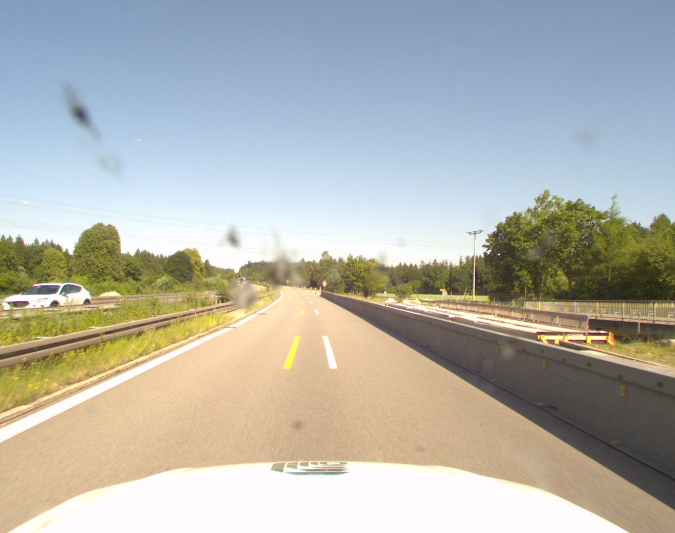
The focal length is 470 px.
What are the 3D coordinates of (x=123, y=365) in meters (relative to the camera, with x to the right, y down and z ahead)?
(-4.19, 1.90, 8.70)

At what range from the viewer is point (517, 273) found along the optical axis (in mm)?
64163

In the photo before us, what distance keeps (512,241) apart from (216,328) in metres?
55.6

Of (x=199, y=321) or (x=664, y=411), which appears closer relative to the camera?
(x=664, y=411)

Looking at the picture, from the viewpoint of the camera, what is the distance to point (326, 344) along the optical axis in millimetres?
12521

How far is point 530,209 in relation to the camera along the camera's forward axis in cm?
6393

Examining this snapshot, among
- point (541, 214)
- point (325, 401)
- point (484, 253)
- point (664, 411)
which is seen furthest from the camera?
point (484, 253)

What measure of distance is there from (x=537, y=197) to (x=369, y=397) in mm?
63788

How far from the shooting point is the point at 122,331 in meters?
10.2

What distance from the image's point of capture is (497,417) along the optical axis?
5.39 metres

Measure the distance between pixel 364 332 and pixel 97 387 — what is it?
10043 millimetres

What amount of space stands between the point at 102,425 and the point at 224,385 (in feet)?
7.56

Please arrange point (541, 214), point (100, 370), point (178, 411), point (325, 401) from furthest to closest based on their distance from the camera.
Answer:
1. point (541, 214)
2. point (100, 370)
3. point (325, 401)
4. point (178, 411)

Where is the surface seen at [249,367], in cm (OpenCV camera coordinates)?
(-174, 195, 889)

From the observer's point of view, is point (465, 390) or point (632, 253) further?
point (632, 253)

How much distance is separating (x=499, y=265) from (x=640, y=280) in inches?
941

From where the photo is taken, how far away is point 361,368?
28.8ft

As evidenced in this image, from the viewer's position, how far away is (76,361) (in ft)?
25.8

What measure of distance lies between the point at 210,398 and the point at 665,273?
43.6 m

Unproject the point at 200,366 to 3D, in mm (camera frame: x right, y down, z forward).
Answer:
(-2772, 1967, 9043)

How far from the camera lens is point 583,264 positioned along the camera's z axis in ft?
172

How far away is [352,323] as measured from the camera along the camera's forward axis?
763 inches

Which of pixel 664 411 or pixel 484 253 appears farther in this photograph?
pixel 484 253
